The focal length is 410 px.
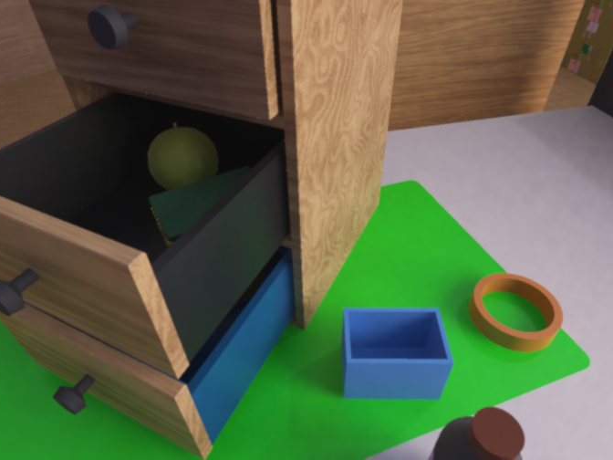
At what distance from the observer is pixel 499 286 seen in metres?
0.50

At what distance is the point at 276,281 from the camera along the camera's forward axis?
0.40 metres

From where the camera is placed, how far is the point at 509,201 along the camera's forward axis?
2.108 ft

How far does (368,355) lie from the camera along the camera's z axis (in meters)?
0.44

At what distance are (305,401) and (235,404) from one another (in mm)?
68

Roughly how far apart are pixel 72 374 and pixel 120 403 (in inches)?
2.32

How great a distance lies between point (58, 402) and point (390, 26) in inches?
18.72

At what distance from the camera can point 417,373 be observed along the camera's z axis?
376 mm

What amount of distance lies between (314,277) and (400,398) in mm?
148

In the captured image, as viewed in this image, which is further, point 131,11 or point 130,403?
point 130,403

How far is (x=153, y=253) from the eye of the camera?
37.4cm

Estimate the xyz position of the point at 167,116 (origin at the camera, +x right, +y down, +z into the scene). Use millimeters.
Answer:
(-165, -135, 492)

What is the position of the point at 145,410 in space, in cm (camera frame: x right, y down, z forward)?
(-13.4, 15.0, 34.5)

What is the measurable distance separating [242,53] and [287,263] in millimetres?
206

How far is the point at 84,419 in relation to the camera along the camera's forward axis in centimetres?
40.1

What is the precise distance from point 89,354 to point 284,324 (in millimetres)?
197

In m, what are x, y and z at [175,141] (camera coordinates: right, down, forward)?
(-0.126, -0.084, 0.399)

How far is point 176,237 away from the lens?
349 mm

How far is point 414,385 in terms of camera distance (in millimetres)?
391
